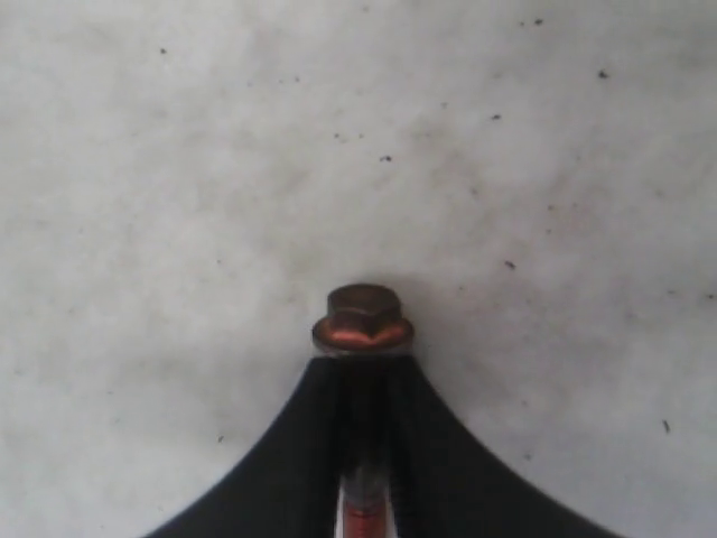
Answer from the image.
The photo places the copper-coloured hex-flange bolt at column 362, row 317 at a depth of 107 millimeters.
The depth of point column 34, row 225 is 122 millimeters.
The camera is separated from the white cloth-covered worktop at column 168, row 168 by 117 millimeters.
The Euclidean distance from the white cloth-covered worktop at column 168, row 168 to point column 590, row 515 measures 118 millimeters.
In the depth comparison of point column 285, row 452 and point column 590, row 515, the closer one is point column 285, row 452.
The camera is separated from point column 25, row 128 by 118 millimeters.
